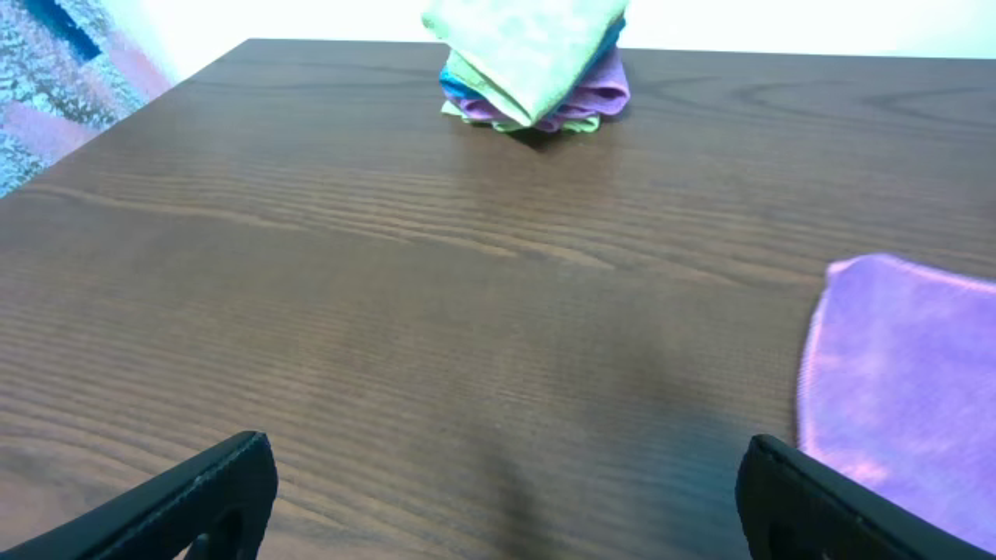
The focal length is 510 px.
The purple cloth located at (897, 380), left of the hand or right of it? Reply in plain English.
Relative to the gripper, the purple cloth located at (897, 380) is on the right.

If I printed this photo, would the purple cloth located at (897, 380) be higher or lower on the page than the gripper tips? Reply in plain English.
In the photo, the purple cloth located at (897, 380) appears higher than the gripper tips.

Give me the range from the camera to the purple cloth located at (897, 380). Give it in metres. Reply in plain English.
In this image, the depth of the purple cloth located at (897, 380) is roughly 0.250 metres.

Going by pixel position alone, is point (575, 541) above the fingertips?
No.

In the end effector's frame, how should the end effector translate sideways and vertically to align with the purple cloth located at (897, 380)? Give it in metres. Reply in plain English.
To center the purple cloth located at (897, 380) on the tool axis, the gripper moves 0.198 metres to the right and 0.082 metres down.

